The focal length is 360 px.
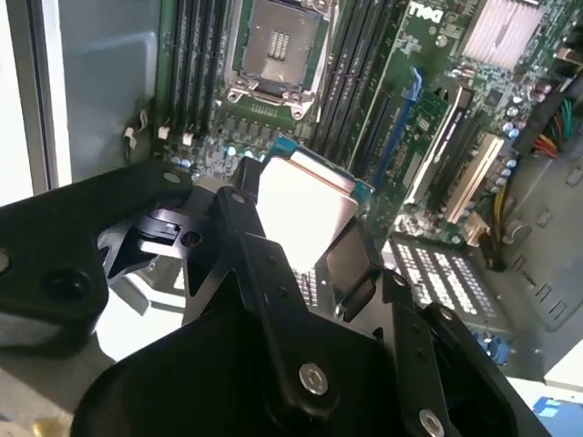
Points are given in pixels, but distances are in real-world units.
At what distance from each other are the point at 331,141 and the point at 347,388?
263mm

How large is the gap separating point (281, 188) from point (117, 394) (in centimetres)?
9.5

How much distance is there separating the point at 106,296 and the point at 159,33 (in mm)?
272

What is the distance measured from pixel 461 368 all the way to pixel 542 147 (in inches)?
10.43

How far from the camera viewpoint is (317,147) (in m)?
0.317

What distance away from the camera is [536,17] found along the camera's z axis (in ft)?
0.857

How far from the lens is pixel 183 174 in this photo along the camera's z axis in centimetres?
10.8

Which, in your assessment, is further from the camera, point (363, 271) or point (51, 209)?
point (363, 271)

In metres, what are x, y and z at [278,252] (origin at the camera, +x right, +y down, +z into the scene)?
(-0.003, 0.009, 0.092)

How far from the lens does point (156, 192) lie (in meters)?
0.098

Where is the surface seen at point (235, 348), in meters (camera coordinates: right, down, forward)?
(-0.011, 0.025, 0.070)

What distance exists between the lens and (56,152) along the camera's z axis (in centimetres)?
16.9

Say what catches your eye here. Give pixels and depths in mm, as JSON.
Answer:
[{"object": "cpu", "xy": [305, 205], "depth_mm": 141}, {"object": "socket", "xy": [278, 46], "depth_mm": 277}]

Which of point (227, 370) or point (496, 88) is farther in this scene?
point (496, 88)

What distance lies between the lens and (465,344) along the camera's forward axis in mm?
102

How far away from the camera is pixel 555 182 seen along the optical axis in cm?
28.9

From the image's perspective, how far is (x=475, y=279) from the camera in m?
0.341

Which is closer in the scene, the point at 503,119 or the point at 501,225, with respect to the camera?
the point at 503,119
